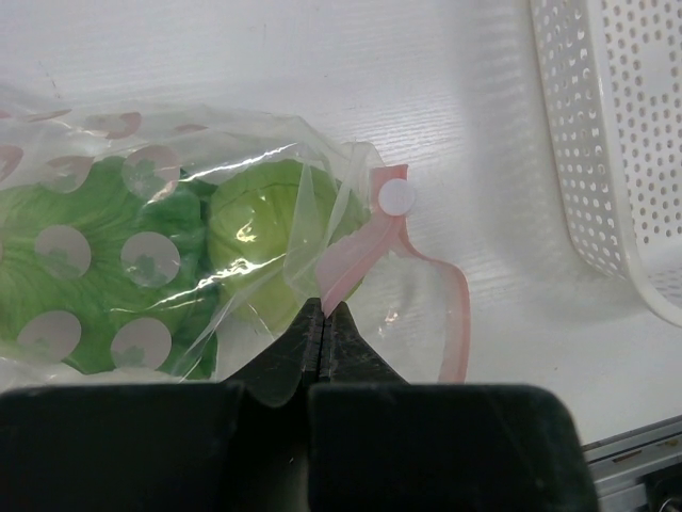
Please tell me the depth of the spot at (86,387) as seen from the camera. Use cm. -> 3.5 centimeters from the camera.
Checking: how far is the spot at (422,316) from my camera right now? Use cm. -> I'd estimate 31.6 centimeters.
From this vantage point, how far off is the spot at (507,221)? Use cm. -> Roughly 32.2 centimeters from the viewpoint.
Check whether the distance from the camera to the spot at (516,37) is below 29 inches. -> yes
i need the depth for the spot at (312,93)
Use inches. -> The camera is 11.3 inches from the spot at (312,93).
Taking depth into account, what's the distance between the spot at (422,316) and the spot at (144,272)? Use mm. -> Straight line: 200 millimeters.
